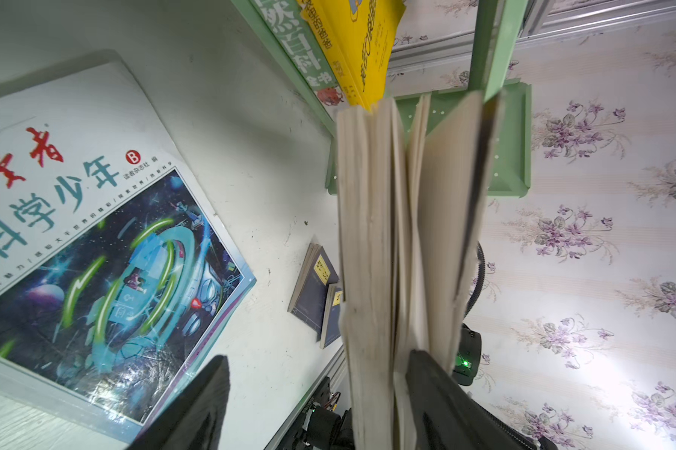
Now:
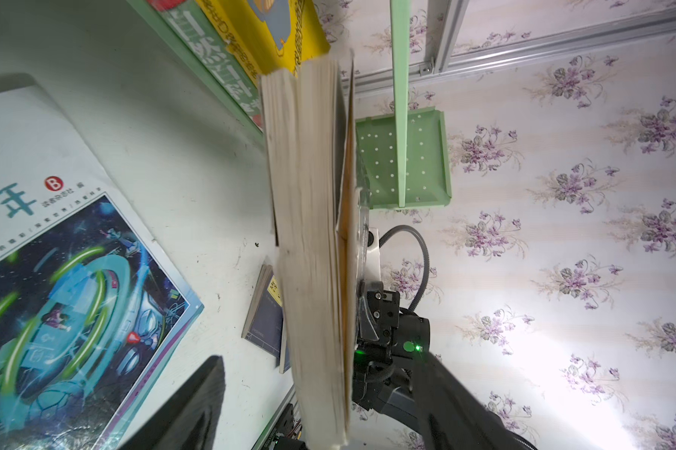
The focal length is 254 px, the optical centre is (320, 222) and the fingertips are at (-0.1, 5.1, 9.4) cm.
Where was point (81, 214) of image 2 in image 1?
[155, 187]
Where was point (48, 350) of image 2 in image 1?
[129, 309]
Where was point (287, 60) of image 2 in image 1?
[360, 27]
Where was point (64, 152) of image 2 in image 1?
[141, 128]
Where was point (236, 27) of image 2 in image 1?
out of view
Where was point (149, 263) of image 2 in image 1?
[210, 236]
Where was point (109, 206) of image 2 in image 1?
[178, 180]
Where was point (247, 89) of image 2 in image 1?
[316, 60]
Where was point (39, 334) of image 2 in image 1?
[122, 294]
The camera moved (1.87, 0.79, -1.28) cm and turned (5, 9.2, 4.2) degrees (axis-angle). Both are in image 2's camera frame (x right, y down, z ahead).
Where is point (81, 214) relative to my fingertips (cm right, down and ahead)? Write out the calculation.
Match in image 1: (155, 187)
Lens distortion: small
With the camera's turn undone = (155, 187) rotated by (-5, -9.2, -4.2) degrees = (89, 222)
Parallax in x = 89 - 81 = 8 px, too small to triangulate
Estimated depth ≈ 21.4 cm
Right of the camera = (x - centre x) * depth / focal length = (81 - 320) * 21.4 / 254 = -20.1 cm
Down from the camera = (y - centre y) * depth / focal length = (214 - 222) * 21.4 / 254 = -0.7 cm
From the fingertips = (right, down, depth) - fingertips = (-20.1, -0.7, 21.4) - (-0.1, 5.1, 9.4) = (-20.0, -5.8, 12.0) cm
Between the fingers? no
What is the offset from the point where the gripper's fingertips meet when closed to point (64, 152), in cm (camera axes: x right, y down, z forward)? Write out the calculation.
Match in image 1: (141, 128)
Lens distortion: small
With the camera's turn undone = (141, 128) rotated by (-5, -9.2, -4.2) degrees = (71, 157)
Parallax in x = 71 - 64 = 7 px, too small to triangulate
Estimated depth ≈ 20.3 cm
Right of the camera ≈ -20.5 cm
Down from the camera ≈ -5.2 cm
From the fingertips = (right, down, depth) - fingertips = (-20.5, -5.2, 20.3) - (-0.1, 5.1, 9.4) = (-20.4, -10.3, 10.9) cm
Between the fingers? no
